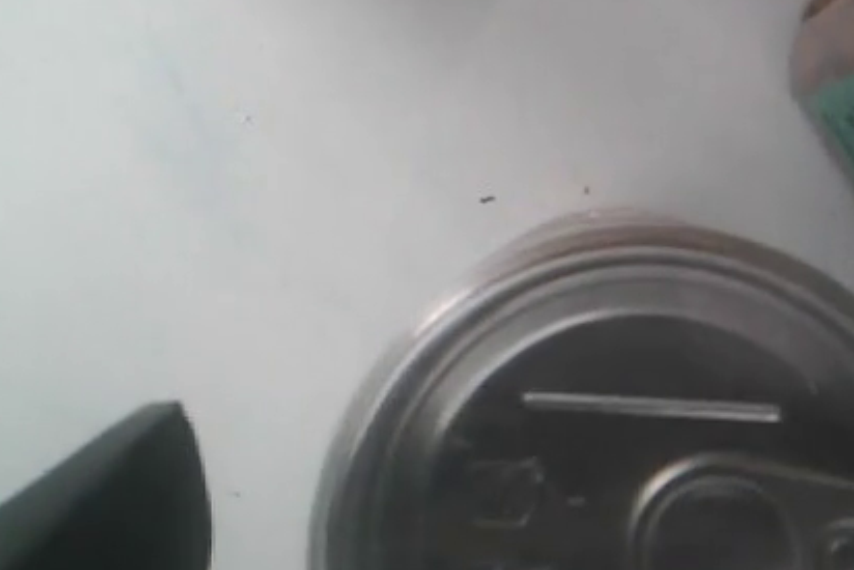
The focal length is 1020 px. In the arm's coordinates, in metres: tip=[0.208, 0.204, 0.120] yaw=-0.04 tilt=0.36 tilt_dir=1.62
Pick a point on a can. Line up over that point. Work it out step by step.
Can: pixel (651, 527)
Spot straight below the gripper: (558, 481)
Error right in the picture ≈ 0.010 m
Error up in the picture ≈ -0.001 m
Picture right, in the arm's axes = (cos(yaw), sin(yaw)) = (cos(-0.04), sin(-0.04)) = (0.999, -0.040)
Picture up, in the arm's axes = (-sin(yaw), cos(yaw)) = (0.040, 0.999)
Move = error right × picture right + error up × picture up = 0.010 × (0.999, -0.040) + (-0.001) × (0.040, 0.999) = (0.010, -0.001) m
New position = tip + move = (0.208, 0.204) + (0.010, -0.001) = (0.218, 0.203) m
Distance to move = √(0.010² + (-0.001)²) = 0.010 m
Lined up before the move (within 0.02 m)? 0.010 < 0.02, so yes
